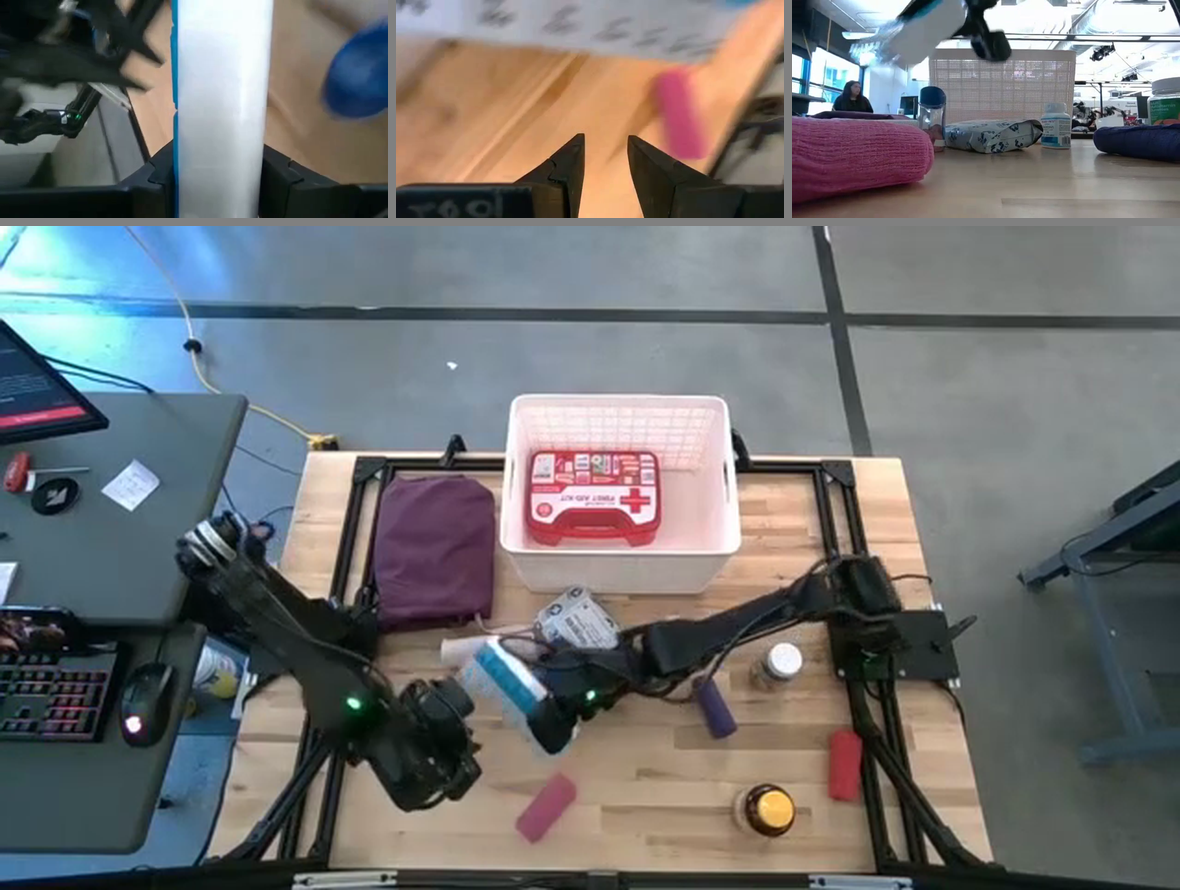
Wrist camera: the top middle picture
From fingertips to the pink roll seen at (x=678, y=115), what's the distance in inches?
around 6.0 in
